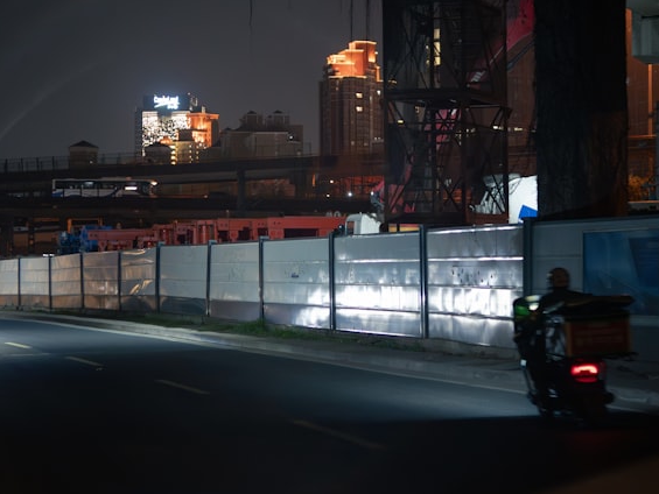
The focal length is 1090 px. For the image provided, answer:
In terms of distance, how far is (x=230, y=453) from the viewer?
10.8 m

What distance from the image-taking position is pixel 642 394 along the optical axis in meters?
14.3

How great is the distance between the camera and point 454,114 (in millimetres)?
45313

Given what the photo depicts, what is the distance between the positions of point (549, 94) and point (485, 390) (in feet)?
21.9

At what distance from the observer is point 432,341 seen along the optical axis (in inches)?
861

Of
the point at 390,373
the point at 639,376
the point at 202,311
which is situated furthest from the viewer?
the point at 202,311

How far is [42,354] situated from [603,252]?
12.7 m

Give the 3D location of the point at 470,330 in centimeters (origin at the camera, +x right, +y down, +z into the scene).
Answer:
(268, 158, 2068)

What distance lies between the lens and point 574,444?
1092cm

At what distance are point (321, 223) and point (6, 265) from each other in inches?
660

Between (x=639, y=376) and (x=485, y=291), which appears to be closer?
(x=639, y=376)

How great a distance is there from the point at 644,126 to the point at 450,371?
191 feet

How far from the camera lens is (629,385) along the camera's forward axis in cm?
1475

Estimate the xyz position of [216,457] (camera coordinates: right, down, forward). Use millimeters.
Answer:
(-1093, 2037, 10606)

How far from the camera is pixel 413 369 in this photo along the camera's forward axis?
19.3 m

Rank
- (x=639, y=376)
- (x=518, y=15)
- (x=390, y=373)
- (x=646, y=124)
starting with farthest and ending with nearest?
(x=646, y=124) > (x=518, y=15) > (x=390, y=373) > (x=639, y=376)

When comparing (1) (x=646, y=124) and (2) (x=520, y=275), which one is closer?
(2) (x=520, y=275)

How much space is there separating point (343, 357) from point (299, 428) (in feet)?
29.9

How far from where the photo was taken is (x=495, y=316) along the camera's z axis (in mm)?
19926

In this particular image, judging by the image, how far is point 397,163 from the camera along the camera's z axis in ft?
146

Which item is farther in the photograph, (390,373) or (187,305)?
(187,305)

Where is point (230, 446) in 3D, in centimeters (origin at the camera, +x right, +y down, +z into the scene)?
(-101, 205, 1121)

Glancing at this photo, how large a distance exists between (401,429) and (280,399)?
133 inches
